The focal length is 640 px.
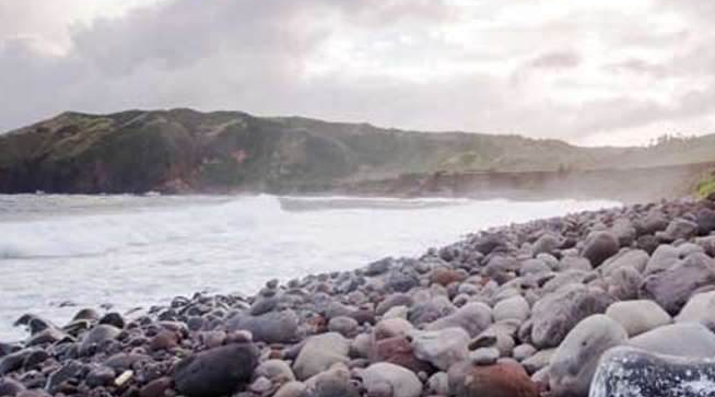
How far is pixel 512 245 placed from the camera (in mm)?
9638

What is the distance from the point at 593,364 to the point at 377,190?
6694 cm

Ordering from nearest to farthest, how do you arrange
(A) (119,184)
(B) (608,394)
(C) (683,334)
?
1. (B) (608,394)
2. (C) (683,334)
3. (A) (119,184)

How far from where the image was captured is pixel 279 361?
4.88m

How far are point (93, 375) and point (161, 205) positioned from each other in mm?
33627

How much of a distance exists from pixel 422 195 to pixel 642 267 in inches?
2077

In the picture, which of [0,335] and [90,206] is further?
[90,206]

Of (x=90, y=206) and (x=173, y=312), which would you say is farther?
(x=90, y=206)

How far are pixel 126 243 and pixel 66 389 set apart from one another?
12.4 metres

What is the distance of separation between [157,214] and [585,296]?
2082 cm

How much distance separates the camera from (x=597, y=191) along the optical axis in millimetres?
46749

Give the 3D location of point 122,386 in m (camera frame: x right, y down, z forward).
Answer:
(-1.71, 1.42, 4.93)

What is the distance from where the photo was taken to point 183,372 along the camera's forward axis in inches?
185

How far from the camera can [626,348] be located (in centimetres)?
266

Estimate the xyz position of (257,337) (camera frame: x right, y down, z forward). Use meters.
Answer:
(-0.86, 1.26, 5.80)

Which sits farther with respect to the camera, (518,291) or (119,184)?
(119,184)

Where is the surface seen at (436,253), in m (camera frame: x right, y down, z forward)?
(1.40, 0.96, 10.86)

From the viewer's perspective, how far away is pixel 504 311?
4979 millimetres

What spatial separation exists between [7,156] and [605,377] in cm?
9130

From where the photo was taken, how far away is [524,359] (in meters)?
3.77

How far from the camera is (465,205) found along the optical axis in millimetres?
36110

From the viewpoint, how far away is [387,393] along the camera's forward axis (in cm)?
391

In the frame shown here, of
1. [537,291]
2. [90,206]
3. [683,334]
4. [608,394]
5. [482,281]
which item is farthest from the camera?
[90,206]
